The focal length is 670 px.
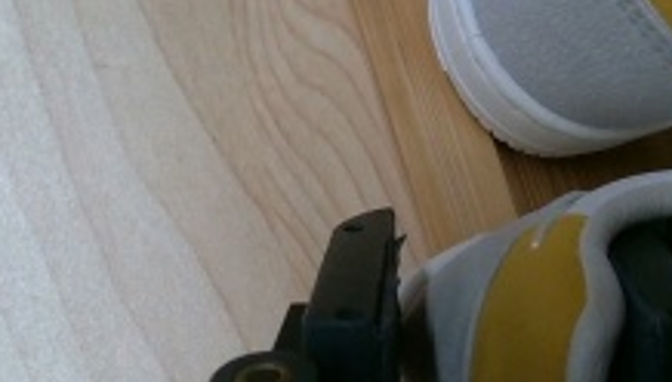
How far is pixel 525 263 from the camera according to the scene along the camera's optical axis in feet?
0.268

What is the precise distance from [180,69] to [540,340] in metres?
0.106

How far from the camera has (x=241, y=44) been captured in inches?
6.10

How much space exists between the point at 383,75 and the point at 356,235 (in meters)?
0.065

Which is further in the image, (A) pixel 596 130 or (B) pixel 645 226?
(A) pixel 596 130

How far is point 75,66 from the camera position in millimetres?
152

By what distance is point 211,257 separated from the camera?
0.146 meters

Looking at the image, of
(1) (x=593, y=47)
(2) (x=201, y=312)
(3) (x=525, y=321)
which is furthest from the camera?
(2) (x=201, y=312)

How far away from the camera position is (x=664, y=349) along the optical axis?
0.066 meters

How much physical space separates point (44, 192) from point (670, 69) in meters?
0.123

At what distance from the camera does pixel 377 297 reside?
0.080 meters

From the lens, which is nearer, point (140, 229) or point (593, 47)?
point (593, 47)

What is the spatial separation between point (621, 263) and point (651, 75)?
0.138 feet

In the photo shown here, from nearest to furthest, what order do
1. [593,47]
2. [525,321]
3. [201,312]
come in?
[525,321]
[593,47]
[201,312]

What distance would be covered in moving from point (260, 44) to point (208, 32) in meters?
0.012

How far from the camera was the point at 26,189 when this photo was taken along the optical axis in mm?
146

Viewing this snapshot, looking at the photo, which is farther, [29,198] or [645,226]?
[29,198]

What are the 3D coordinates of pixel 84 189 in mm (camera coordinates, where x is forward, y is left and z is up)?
(147, 51, 0)

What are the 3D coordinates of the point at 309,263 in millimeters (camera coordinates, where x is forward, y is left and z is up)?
(147, 5, -16)

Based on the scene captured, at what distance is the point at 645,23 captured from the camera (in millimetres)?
99

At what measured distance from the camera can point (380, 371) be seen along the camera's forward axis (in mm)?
75

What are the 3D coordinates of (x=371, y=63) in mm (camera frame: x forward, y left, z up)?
(154, -9, 29)
